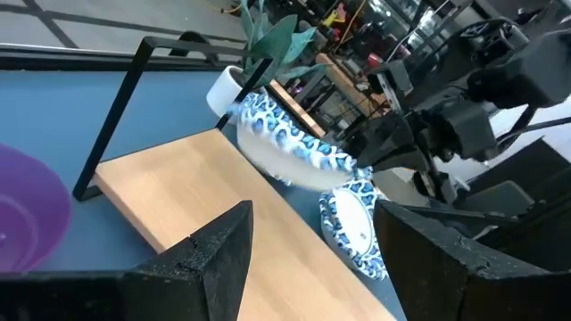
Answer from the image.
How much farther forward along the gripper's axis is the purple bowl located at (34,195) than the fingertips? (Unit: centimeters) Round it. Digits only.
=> 12
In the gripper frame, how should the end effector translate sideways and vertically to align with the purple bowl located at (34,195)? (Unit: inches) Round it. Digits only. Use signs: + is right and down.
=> (-9, 2)
